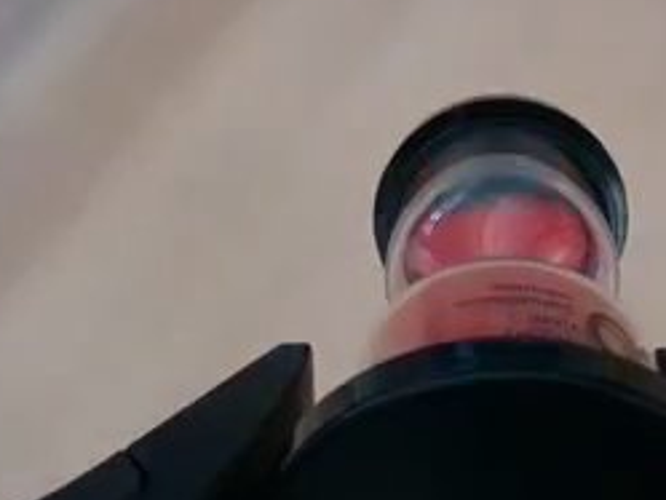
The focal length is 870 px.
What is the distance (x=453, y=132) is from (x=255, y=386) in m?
0.072

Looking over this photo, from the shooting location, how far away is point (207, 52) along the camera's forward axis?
299 millimetres

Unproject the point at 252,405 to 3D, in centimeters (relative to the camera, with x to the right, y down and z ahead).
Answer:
(-0.8, 1.5, 8.7)

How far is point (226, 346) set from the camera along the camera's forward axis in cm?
26.2

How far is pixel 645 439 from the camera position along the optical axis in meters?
0.072

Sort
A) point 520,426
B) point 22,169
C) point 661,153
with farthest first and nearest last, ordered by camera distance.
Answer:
point 22,169 → point 661,153 → point 520,426

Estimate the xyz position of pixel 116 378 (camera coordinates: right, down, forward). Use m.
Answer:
(-0.065, 0.039, 0.267)

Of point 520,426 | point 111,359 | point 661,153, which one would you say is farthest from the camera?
point 111,359

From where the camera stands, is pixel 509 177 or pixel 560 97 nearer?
pixel 509 177

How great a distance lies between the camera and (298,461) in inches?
3.06

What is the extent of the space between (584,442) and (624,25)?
223mm

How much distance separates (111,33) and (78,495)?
267 millimetres

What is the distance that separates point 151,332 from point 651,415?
21.4cm

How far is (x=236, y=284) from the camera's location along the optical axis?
0.879ft

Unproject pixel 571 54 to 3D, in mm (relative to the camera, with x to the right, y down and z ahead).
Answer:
(75, -61, 267)

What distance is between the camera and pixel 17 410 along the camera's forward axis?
0.890ft

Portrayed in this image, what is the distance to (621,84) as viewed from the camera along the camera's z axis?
25.9 cm

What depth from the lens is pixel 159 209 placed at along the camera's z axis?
283 millimetres

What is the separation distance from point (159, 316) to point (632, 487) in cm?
21.2

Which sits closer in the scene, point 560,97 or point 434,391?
point 434,391

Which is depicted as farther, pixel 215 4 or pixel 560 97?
pixel 215 4

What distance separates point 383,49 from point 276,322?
9.6 centimetres

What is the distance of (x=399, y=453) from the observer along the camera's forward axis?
0.250 feet
